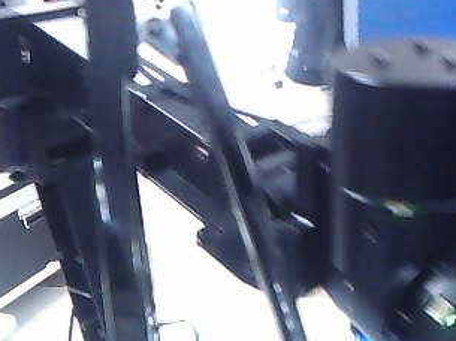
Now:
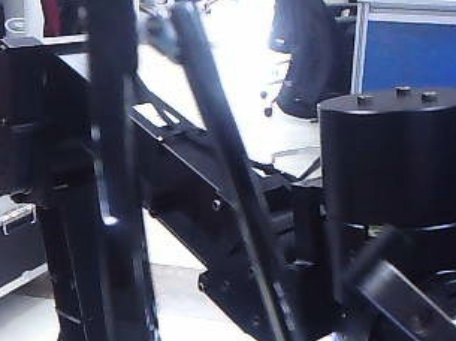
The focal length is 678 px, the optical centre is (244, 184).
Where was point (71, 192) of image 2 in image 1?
[67, 165]
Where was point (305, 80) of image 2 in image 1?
[311, 46]
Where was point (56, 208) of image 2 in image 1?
[54, 184]
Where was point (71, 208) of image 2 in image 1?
[68, 184]
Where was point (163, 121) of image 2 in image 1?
[149, 81]
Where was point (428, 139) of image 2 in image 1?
moved
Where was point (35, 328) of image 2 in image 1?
[64, 317]
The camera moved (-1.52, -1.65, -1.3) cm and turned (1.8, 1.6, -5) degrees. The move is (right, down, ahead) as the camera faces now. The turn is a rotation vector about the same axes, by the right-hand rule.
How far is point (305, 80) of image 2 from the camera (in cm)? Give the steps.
In image 1: (311, 46)
Lens distortion: small
Without the rotation = (311, 46) rotated by (-1.8, -1.6, 5) degrees = (302, 74)
Disparity in y = 74 - 80 = -6 px, too small to triangulate
Depth ~ 392.3 cm
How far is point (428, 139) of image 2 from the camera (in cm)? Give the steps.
In image 1: it moved, so can't triangulate
Depth ~ 24.0 cm
